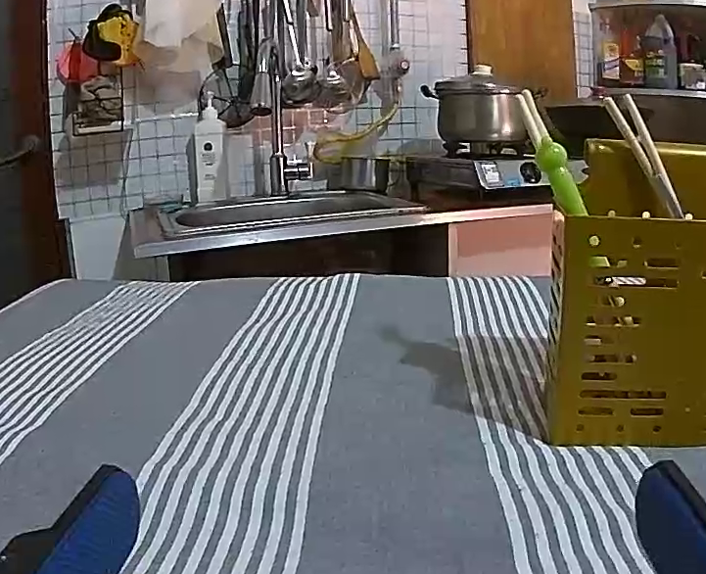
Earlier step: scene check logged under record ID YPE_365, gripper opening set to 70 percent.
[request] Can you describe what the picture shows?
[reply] A yellow perforated holder with utensils stands on a striped cloth, with a sink, a stove and a lidded pot behind it.
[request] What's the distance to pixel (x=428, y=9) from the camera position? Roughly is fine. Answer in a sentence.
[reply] The depth of pixel (x=428, y=9) is 67 in.
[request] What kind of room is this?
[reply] Kitchen
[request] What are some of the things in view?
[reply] Utensil holder, chopsticks, pot, stove, sink, faucet, pump bottle, ladles
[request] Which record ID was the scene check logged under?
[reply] YPE_365
